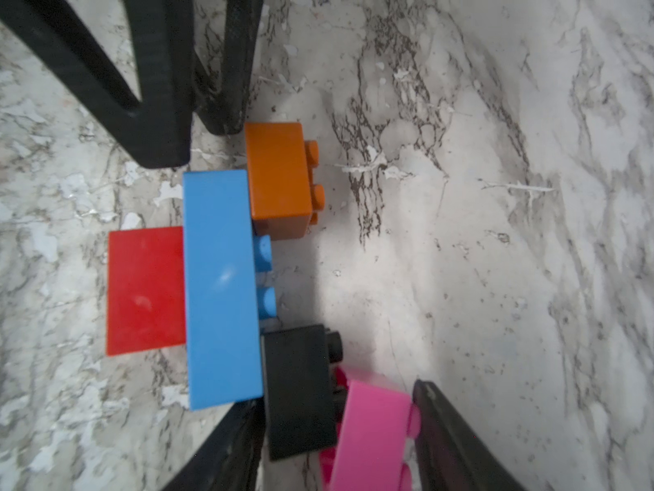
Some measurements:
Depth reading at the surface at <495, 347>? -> 12.5 cm
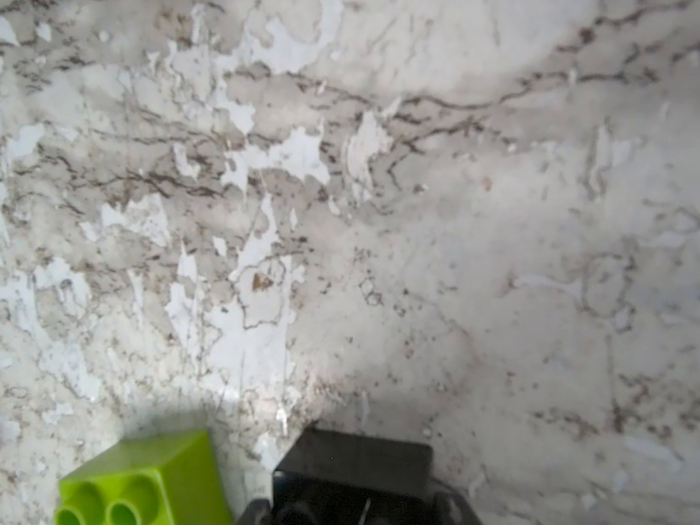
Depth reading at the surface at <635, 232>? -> 8.3 cm
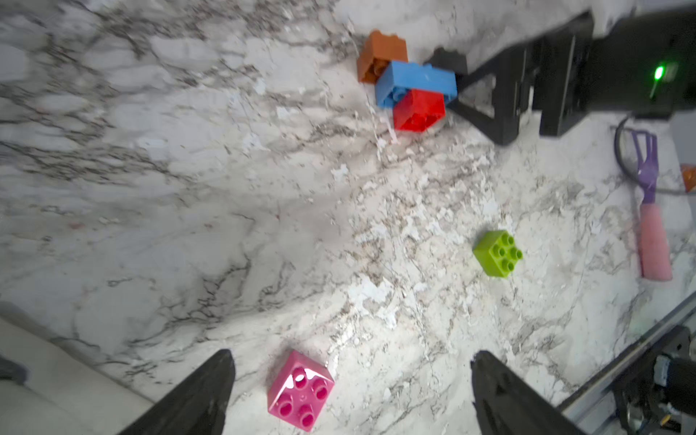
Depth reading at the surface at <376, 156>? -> 21.5 cm
